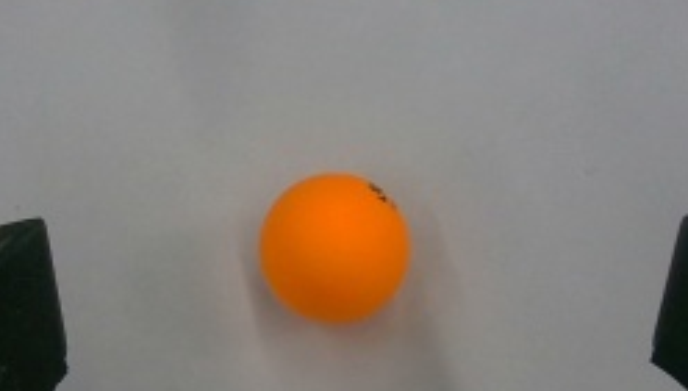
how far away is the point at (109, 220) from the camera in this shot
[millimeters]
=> 187
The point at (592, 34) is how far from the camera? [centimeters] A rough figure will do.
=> 22
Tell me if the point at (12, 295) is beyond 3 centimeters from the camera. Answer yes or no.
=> yes
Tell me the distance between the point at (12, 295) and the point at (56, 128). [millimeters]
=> 143
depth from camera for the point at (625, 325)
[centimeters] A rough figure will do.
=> 18
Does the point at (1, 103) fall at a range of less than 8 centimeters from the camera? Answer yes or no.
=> no
